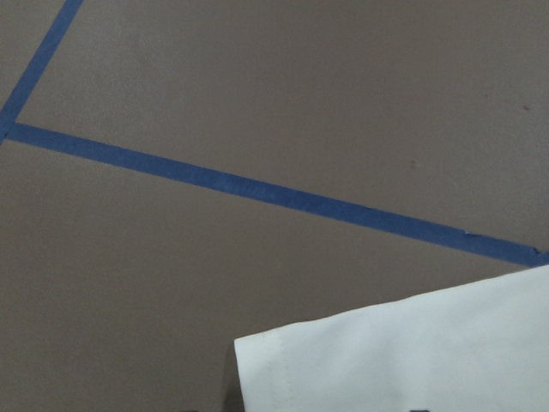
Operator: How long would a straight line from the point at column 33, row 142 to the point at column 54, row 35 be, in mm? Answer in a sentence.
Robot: The Euclidean distance from the point at column 33, row 142 to the point at column 54, row 35 measures 69 mm.
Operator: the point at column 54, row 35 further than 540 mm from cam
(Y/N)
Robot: N
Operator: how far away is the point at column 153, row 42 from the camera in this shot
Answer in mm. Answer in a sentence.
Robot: The depth of the point at column 153, row 42 is 222 mm.
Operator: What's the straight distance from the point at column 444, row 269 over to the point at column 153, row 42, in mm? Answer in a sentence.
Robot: The distance from the point at column 444, row 269 to the point at column 153, row 42 is 191 mm.
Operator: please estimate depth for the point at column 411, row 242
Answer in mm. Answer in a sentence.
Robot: The distance between the lens and the point at column 411, row 242 is 180 mm.
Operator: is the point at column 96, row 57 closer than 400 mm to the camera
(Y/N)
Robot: Y
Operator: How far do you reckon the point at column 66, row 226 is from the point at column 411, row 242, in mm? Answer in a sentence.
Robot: Going straight from the point at column 66, row 226 to the point at column 411, row 242 covers 158 mm.
